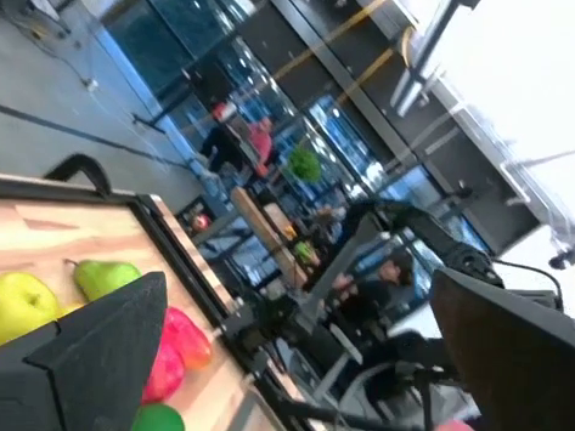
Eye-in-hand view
Prompt: Compute the depth of the spot at column 328, row 142 in camera coordinates. (in feet) Just the number.
Response: 15.0

Prompt: camera to the spot at column 483, row 126 distance pls
(in feet) Just the number.
Response: 14.4

Prompt: In this picture, how far from the camera is the spot at column 499, row 142? (in feet) Just the number.
Response: 14.5

Prompt: distance camera the spot at column 137, row 164
(in feet) Just the number.
Response: 11.5

